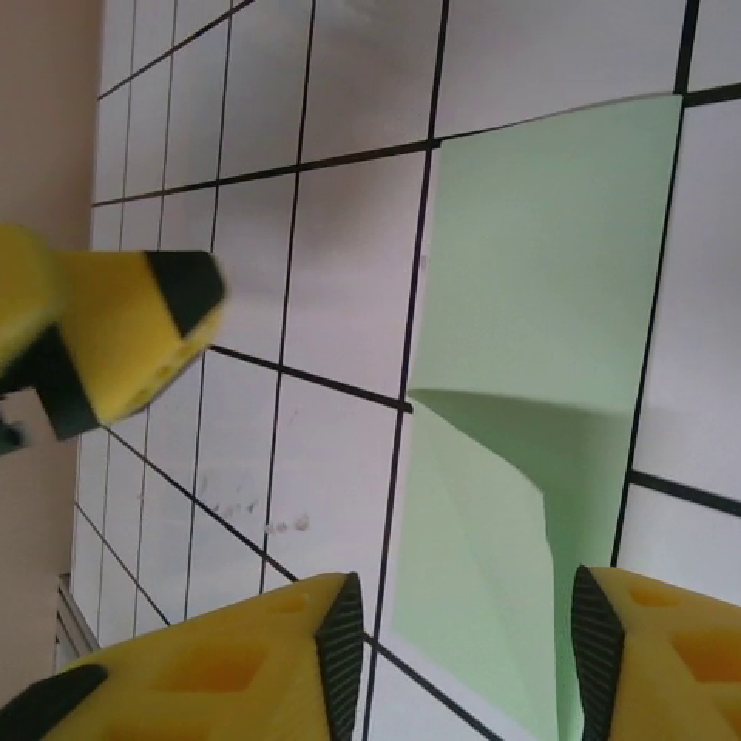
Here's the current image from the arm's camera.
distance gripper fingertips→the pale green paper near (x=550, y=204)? 13.2 cm.
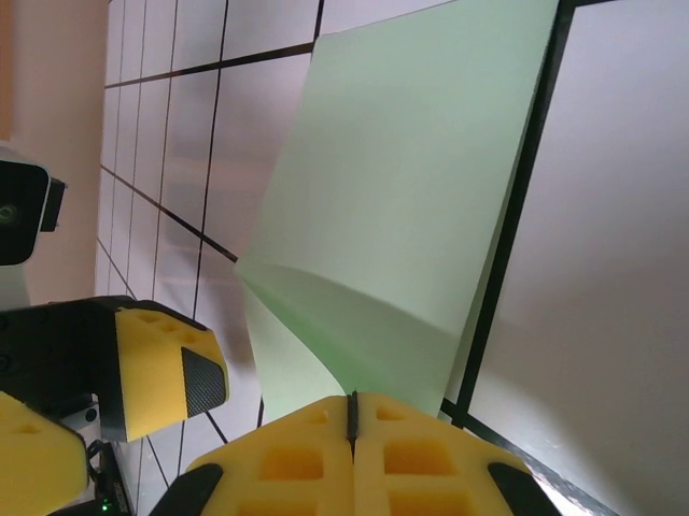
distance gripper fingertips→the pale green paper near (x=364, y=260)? 5.9 cm.
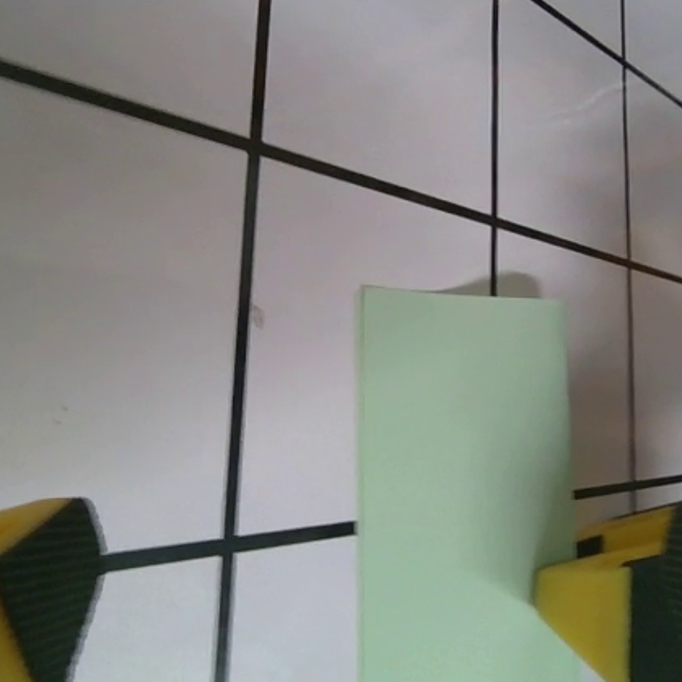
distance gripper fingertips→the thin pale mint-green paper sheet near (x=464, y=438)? 12.3 cm.
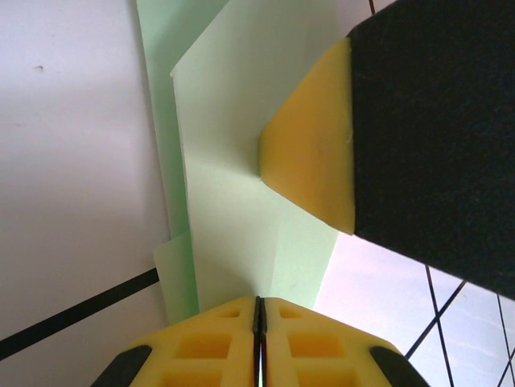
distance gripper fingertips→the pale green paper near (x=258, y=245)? 2.1 cm.
